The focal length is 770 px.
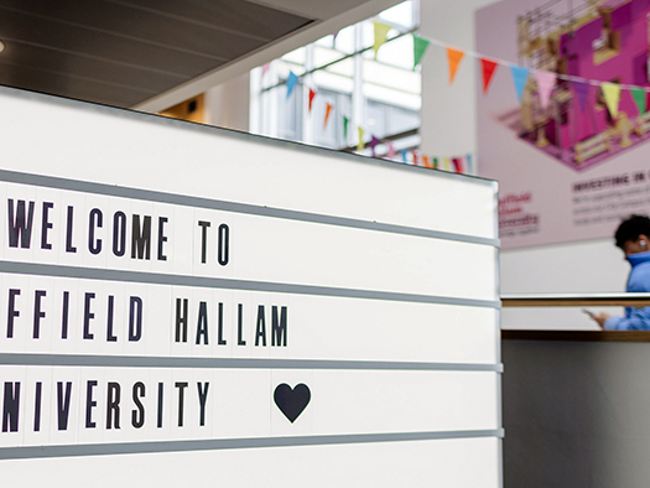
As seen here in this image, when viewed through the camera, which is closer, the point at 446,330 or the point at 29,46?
the point at 446,330

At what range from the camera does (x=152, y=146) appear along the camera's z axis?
4.55 feet

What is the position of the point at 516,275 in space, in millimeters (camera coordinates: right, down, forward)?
(1596, 263, 6436)

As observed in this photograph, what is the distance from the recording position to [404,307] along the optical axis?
165 cm

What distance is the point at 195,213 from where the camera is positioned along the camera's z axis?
4.64 feet

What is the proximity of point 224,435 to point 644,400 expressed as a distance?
4.94 feet

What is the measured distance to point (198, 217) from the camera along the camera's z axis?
1.42 metres

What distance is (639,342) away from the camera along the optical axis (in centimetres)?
238

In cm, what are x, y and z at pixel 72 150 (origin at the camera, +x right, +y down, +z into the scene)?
(-43, -16, 131)

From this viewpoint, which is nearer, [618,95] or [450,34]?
[618,95]

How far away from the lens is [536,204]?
6.31 metres

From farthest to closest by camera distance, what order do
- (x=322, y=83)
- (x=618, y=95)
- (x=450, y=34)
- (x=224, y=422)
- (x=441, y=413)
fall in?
(x=322, y=83)
(x=450, y=34)
(x=618, y=95)
(x=441, y=413)
(x=224, y=422)

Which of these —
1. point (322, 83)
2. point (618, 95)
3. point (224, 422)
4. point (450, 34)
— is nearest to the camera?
point (224, 422)

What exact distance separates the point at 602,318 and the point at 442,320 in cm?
206

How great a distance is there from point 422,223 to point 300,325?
40 centimetres

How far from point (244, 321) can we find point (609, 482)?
1588mm

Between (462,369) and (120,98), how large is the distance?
1700mm

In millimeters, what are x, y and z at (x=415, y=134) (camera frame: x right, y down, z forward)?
(905, -1097, 7742)

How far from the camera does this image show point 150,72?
2.55 metres

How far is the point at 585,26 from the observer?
6.03 meters

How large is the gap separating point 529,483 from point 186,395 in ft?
5.78

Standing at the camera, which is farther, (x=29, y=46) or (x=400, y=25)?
(x=400, y=25)

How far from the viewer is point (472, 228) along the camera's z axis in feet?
5.94
